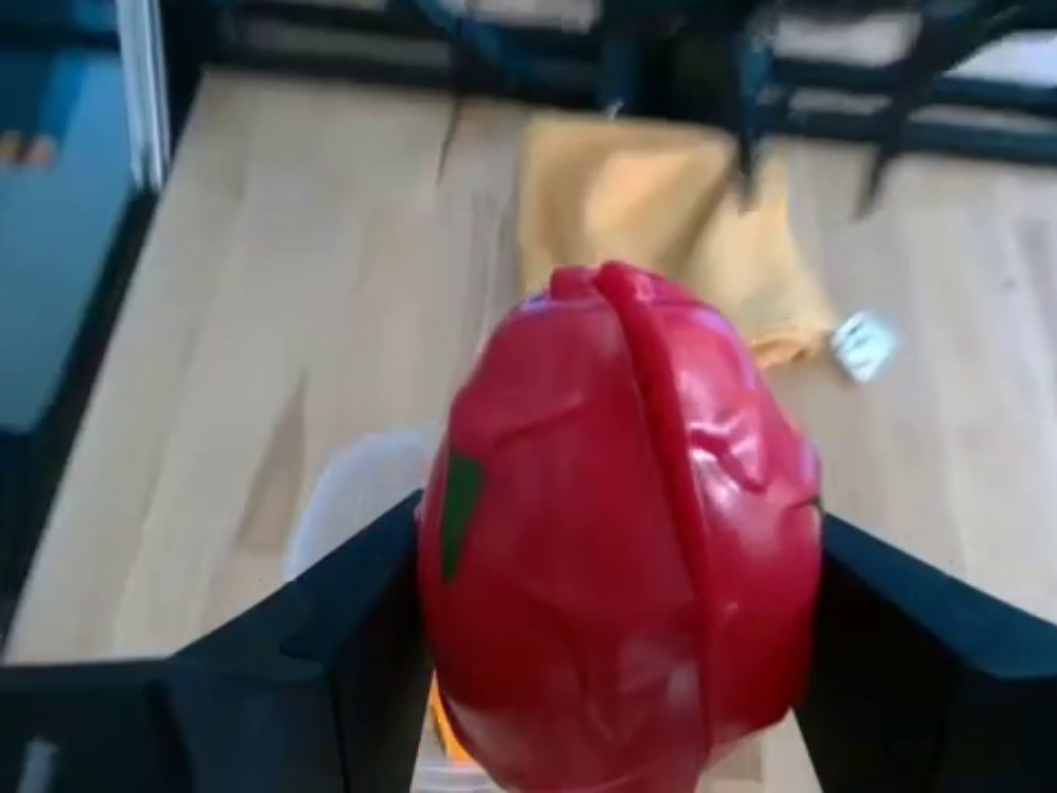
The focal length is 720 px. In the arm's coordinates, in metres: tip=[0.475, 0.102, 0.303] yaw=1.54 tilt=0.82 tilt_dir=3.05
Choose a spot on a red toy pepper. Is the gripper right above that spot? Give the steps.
Red toy pepper: at (619, 525)
Spot straight below the gripper: (609, 520)
Gap right in the image ~ -0.006 m
Gap up in the image ~ -0.012 m
Image right, in the arm's axes = (cos(yaw), sin(yaw)) = (cos(1.54), sin(1.54)) = (0.031, 1.000)
Image up, in the arm's axes = (-sin(yaw), cos(yaw)) = (-1.000, 0.031)
Move = gap right * image right + gap up * image up = -0.006 * (0.031, 1.000) + (-0.012) * (-1.000, 0.031) = (0.012, -0.006) m
New position = tip + move = (0.475, 0.102) + (0.012, -0.006) = (0.487, 0.096) m
Distance to move = sqrt(0.012**2 + (-0.006)**2) = 0.013 m
Lined up (within 0.02 m)? 0.013 < 0.02, so yes
